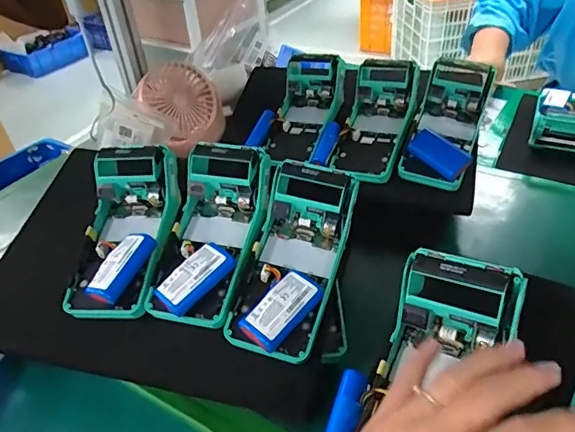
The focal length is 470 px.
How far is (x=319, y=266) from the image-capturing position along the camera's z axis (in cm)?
42.7

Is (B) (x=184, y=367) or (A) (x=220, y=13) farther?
(A) (x=220, y=13)

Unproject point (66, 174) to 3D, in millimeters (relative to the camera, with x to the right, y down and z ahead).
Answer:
(-255, -48, 539)

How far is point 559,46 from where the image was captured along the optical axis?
86.5 centimetres

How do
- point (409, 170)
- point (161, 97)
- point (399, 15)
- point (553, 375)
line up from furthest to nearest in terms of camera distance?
point (399, 15), point (161, 97), point (409, 170), point (553, 375)

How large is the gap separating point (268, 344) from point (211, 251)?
3.91 inches

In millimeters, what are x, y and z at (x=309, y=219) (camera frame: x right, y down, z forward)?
(20, 3, 434)

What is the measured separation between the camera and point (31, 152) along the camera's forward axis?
1127 millimetres

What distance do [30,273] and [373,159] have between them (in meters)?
0.393

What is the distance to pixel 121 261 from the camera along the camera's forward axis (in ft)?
1.352

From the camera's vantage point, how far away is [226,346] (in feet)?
1.363

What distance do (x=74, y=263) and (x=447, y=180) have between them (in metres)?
0.403

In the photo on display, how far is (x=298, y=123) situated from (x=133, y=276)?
337 mm

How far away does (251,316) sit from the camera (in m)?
0.371

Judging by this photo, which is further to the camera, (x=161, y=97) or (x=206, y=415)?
(x=161, y=97)

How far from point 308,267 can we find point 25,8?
0.622 meters

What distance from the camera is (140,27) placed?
91.4 centimetres

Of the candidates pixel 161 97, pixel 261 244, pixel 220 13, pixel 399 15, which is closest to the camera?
pixel 261 244

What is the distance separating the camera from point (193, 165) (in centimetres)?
45.5

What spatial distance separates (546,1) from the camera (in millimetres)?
882

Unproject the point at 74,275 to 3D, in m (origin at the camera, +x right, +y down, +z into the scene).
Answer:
(-0.197, 0.055, 0.434)

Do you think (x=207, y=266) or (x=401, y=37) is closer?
(x=207, y=266)

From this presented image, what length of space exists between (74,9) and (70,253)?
0.715 feet
